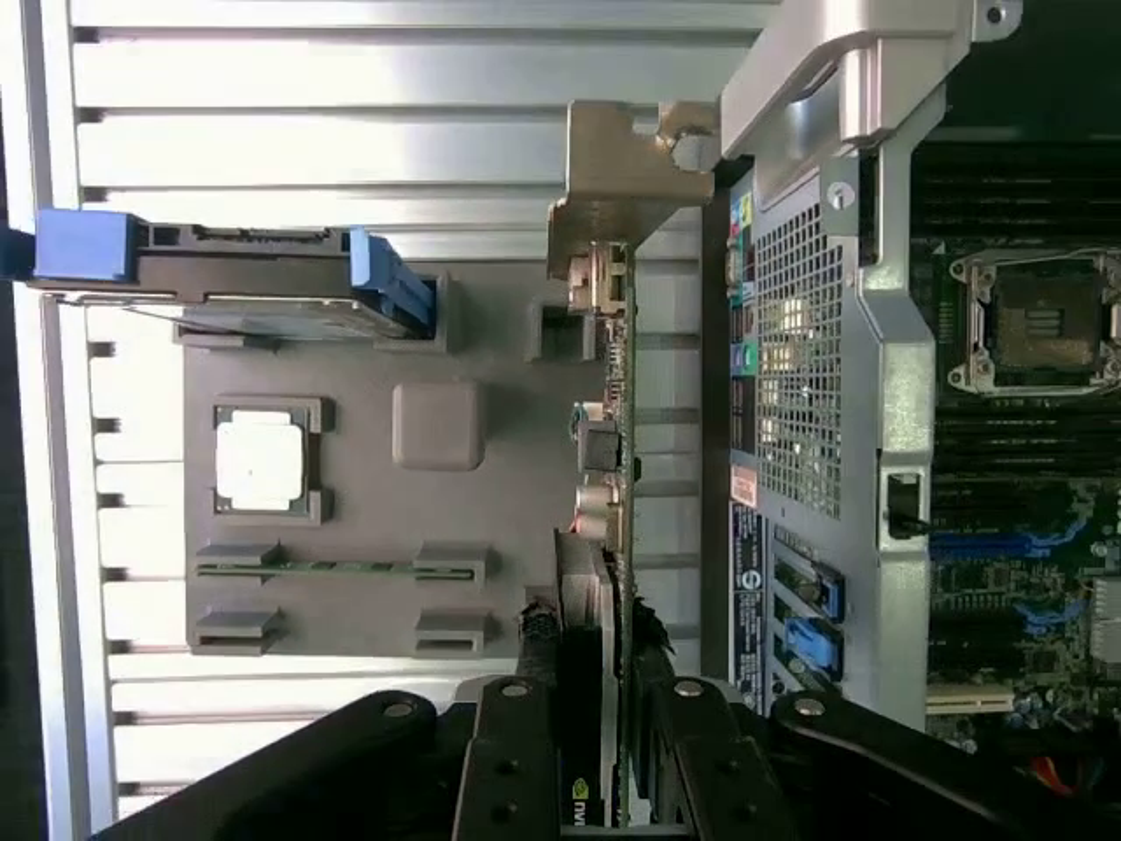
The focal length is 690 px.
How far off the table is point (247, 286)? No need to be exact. 0.15 meters
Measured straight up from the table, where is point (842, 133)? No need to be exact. 0.14 meters
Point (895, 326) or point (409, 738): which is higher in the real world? point (409, 738)
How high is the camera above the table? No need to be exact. 0.36 meters
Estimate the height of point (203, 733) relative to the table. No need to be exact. 0.00 meters
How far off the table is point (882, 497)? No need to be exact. 0.15 meters
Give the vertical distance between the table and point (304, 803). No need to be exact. 0.28 meters
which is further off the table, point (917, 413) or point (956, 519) point (917, 413)
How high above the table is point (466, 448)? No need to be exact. 0.14 meters
